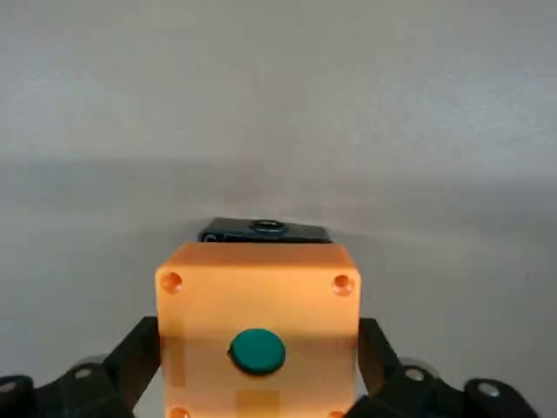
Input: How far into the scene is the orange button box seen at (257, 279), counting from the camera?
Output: Approximately 12.6 centimetres.
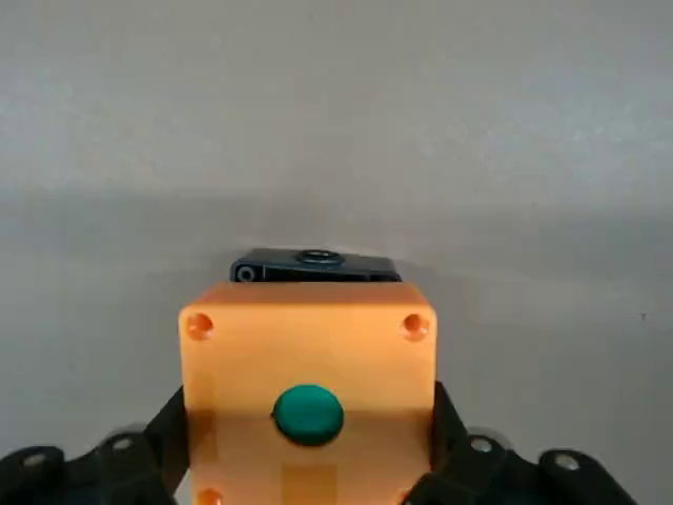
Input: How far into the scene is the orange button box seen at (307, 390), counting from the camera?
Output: Approximately 12.5 centimetres.
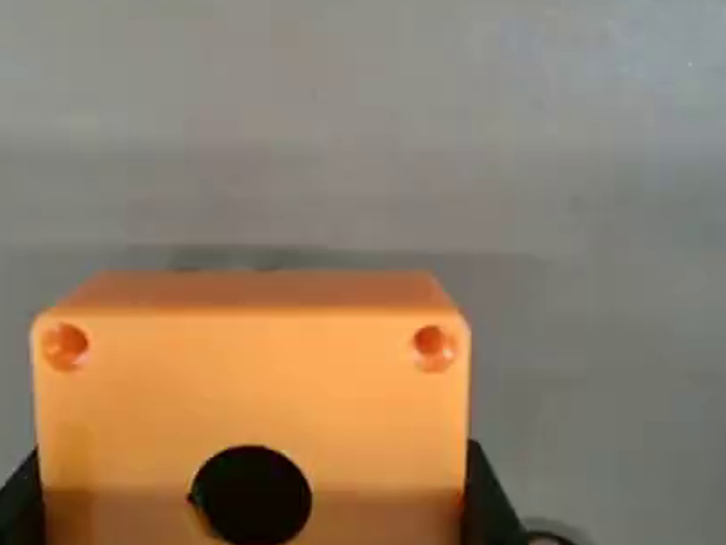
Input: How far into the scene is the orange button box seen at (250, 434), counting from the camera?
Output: Approximately 12.2 centimetres.
